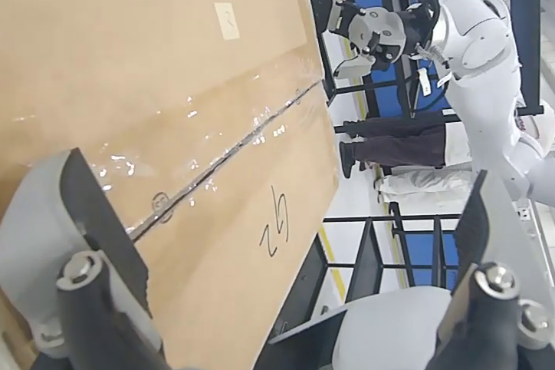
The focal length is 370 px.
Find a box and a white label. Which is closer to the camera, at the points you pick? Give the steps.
Box: pixel (5, 26), depth ≈ 9.6 cm
White label: pixel (224, 9), depth ≈ 20.0 cm
Compare the depths: 9.6 < 20.0
Closer: box
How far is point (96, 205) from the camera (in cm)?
9.0
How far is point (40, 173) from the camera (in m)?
0.086
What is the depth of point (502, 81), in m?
0.527
